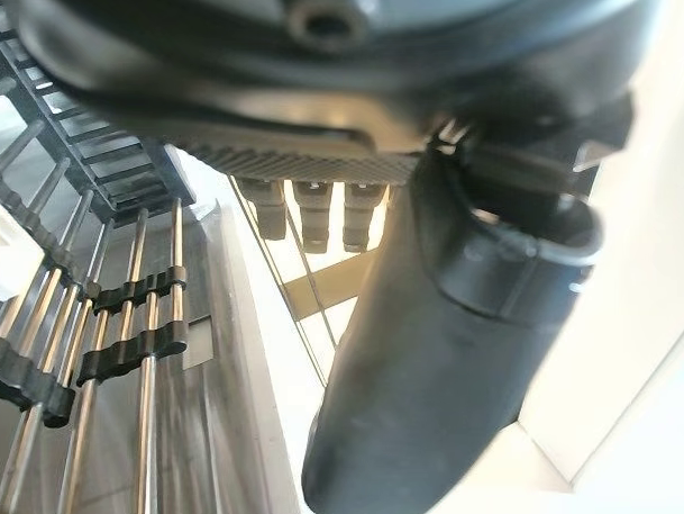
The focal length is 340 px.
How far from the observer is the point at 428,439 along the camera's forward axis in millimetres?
64

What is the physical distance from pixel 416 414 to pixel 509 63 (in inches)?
2.28

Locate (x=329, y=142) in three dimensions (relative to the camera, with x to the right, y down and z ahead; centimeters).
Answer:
(-0.2, -2.0, 6.2)

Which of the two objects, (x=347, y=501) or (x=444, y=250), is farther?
(x=347, y=501)

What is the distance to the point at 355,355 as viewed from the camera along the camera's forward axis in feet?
0.217

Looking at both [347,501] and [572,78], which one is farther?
[347,501]

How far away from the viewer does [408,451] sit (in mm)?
67

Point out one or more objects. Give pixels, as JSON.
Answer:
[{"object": "tines", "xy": [101, 330]}]

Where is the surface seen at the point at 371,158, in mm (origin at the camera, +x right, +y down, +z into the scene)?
(6, -19, 66)

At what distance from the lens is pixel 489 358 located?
54 millimetres

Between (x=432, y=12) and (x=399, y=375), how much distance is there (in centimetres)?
5.4

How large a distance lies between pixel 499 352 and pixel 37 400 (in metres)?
0.230

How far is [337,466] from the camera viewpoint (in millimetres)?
77

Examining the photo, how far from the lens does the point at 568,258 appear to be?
4.6 cm

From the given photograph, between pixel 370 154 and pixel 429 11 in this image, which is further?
pixel 370 154

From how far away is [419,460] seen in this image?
0.221 feet

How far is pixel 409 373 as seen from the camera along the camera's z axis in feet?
0.197
